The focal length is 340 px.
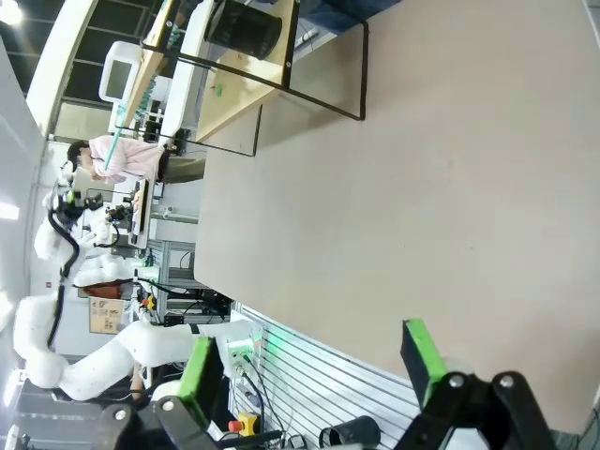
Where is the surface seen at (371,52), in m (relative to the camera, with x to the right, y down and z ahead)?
(0.124, -0.312, 0.524)

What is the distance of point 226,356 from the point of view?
98.4cm

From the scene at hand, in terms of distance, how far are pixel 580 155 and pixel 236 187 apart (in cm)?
82.5

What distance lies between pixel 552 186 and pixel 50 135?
607.6 centimetres

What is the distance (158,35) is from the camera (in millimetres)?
334

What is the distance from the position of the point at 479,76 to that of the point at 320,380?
717 millimetres

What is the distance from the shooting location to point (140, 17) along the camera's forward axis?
4.640m

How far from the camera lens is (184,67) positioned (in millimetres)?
1909

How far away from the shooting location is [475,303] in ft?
1.132

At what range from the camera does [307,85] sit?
681 millimetres

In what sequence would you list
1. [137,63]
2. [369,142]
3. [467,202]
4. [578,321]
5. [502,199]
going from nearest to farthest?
1. [578,321]
2. [502,199]
3. [467,202]
4. [369,142]
5. [137,63]

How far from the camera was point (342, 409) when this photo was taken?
0.691 meters

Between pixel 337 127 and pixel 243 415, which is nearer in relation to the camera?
pixel 337 127

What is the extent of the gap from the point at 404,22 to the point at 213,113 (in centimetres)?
42.3

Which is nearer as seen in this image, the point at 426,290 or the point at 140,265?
the point at 426,290

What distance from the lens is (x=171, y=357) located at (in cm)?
88.3

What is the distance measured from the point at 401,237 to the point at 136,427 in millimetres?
412

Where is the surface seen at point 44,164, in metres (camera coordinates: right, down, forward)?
(-4.204, -1.106, 4.340)

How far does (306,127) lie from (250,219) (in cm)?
27.8

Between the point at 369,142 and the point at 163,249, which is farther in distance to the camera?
the point at 163,249

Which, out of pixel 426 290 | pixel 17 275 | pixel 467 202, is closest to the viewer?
pixel 467 202

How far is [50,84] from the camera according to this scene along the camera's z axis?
13.023 ft

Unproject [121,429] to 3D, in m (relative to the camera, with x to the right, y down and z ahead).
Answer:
(-0.056, 0.062, 0.082)
